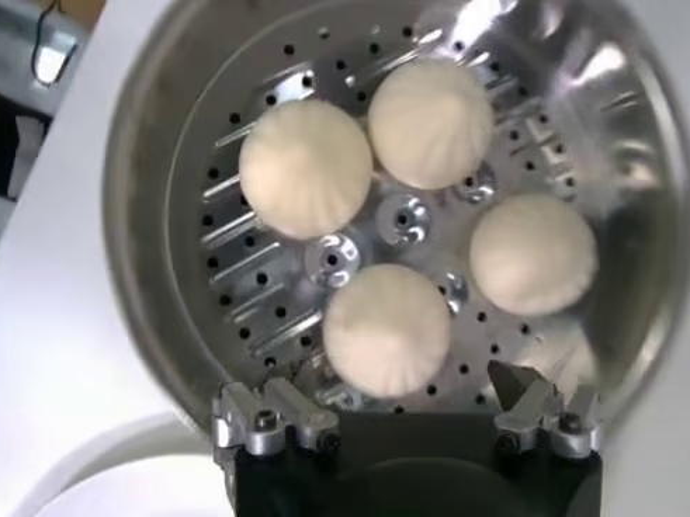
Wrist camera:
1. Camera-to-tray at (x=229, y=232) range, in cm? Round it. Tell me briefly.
Around 28 centimeters.
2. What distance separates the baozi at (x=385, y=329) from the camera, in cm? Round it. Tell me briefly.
25 centimeters, roughly.
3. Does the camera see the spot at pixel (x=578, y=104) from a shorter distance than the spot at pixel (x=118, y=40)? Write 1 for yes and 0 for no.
1
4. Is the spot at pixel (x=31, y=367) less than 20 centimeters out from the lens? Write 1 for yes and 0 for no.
0
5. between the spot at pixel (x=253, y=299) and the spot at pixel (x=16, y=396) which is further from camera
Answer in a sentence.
That would be the spot at pixel (x=16, y=396).
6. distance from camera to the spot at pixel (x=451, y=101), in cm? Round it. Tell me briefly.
Around 25 centimeters.
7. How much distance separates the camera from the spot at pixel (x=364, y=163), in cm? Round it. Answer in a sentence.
It's roughly 27 centimeters from the lens.
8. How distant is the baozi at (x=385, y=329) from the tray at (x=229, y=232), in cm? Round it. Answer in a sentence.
The distance is about 11 centimeters.
